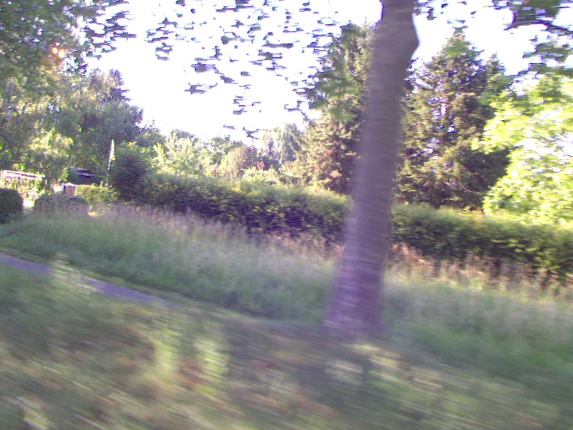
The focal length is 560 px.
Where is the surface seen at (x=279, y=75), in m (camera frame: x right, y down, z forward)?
(-0.13, -2.41, 9.95)

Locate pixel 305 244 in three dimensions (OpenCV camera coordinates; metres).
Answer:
(0.71, 1.05, 21.03)

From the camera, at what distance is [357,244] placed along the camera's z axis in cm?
554

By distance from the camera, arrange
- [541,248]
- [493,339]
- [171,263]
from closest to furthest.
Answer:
[493,339]
[171,263]
[541,248]

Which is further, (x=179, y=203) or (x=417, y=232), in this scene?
(x=179, y=203)

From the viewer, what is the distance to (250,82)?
8.83 metres

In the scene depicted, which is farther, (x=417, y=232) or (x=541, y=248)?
(x=417, y=232)

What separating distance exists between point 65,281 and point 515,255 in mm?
12916

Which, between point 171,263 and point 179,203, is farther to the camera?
point 179,203

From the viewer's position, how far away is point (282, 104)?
9.62m

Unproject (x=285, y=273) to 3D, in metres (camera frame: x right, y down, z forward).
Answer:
(-0.05, 1.68, 16.47)

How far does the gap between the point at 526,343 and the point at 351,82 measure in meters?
6.24

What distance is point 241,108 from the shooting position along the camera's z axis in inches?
352

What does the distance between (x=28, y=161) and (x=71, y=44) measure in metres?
12.4

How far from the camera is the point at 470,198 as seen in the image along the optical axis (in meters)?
36.0

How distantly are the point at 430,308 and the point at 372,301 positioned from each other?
28.4 ft

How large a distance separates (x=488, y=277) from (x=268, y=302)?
8425 mm

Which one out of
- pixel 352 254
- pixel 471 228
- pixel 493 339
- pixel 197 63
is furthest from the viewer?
pixel 471 228

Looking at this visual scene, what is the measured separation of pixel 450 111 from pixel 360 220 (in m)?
32.3

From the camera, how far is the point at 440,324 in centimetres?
1187

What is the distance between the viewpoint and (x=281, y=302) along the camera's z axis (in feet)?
43.4

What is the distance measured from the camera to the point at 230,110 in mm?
9119

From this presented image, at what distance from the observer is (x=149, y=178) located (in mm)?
26205
